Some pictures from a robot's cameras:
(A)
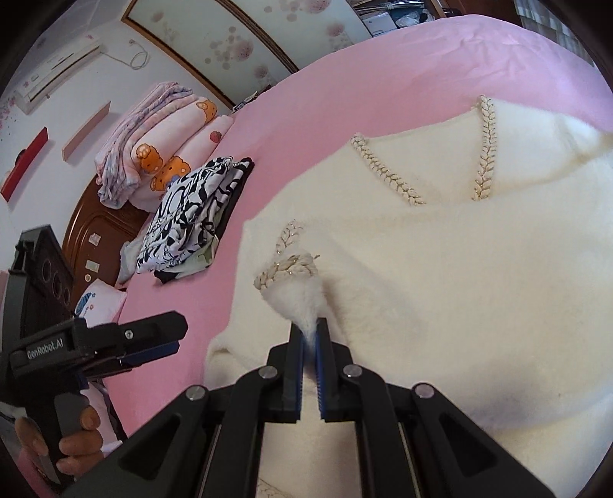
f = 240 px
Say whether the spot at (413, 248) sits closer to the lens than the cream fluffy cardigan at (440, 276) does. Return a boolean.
false
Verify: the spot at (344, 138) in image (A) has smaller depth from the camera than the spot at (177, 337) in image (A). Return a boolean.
false
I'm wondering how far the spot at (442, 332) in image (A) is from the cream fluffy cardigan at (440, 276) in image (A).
about 43mm
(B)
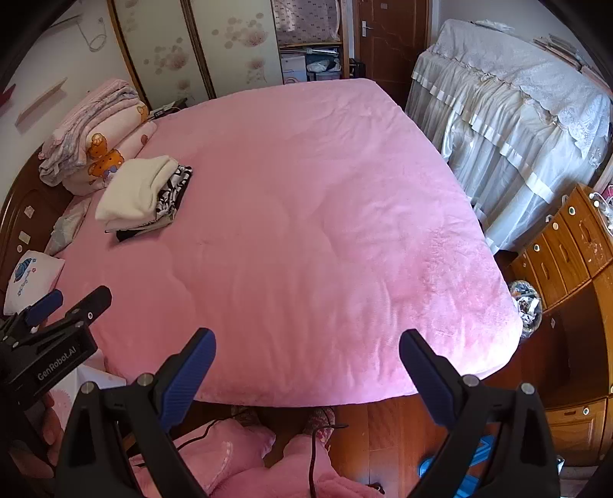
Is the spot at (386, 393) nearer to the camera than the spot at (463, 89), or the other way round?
the spot at (386, 393)
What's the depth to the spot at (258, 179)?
about 734mm
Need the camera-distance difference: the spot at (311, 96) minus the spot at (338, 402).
about 677mm
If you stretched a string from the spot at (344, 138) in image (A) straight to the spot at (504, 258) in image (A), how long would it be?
about 301mm
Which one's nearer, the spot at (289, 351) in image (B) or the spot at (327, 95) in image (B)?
the spot at (289, 351) in image (B)
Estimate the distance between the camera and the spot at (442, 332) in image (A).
about 137mm
